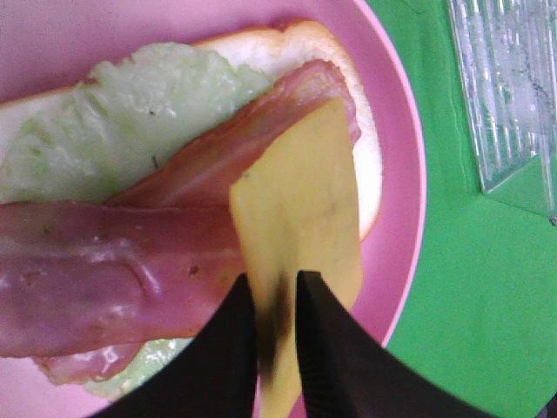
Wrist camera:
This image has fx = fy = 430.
If this photo were rotated a quarter turn anticlockwise, which part would the plate seen at [53, 41] end up in, top or bottom?
(A) top
(B) bottom
(B)
Turning the camera which way, right or left, would fail to move the plate seen at [53, 41] toward the centre of the frame?
(A) left
(B) right
(B)
